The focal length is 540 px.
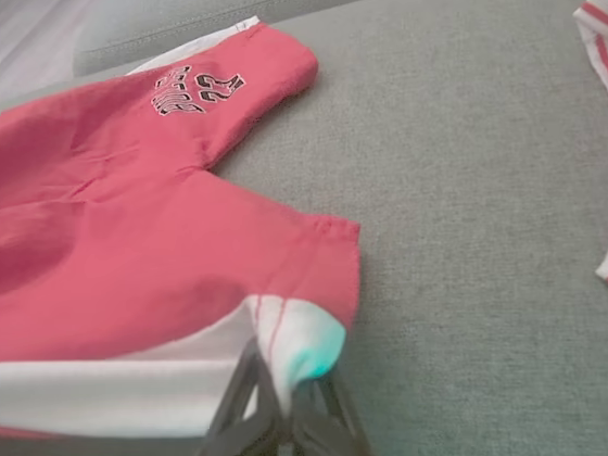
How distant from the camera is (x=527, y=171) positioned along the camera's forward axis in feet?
0.752

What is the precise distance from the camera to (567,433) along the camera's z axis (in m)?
0.156

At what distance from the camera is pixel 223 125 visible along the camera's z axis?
0.300 meters

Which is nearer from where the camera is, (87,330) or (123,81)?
(87,330)

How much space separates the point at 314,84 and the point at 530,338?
20.5 centimetres

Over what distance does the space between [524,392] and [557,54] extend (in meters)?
0.188

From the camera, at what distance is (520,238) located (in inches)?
8.11

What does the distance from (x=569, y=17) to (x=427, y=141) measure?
0.407ft

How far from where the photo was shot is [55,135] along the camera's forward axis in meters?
0.318

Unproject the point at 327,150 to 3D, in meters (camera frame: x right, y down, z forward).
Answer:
(0.011, -0.038, 0.274)

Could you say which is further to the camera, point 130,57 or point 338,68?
point 130,57

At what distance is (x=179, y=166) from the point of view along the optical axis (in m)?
0.279

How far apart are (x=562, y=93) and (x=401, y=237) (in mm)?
108

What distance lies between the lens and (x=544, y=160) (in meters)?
0.231

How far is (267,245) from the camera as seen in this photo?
0.202 metres

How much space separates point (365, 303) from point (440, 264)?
32mm

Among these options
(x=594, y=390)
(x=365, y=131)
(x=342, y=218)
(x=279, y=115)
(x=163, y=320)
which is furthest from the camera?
(x=279, y=115)

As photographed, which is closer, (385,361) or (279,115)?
(385,361)

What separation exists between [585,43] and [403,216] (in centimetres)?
14.2

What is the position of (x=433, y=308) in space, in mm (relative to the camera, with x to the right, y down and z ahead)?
(47, 30, 195)

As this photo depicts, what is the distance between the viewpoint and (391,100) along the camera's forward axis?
29.2cm

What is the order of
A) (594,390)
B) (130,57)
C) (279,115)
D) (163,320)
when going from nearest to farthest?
(594,390) < (163,320) < (279,115) < (130,57)

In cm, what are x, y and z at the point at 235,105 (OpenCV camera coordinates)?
(-3.9, -6.7, 31.1)
